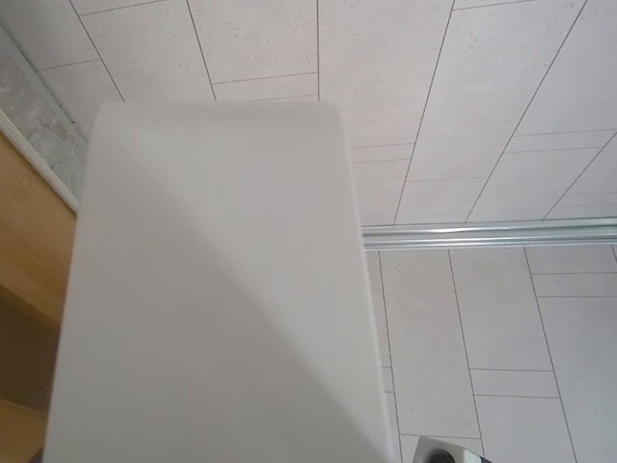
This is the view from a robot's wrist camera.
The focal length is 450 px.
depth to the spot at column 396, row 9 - 19 inches.
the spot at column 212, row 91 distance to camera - 21 inches.
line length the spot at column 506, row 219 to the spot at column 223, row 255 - 35 inches.
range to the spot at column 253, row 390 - 3 inches.
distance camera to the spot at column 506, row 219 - 35 inches.
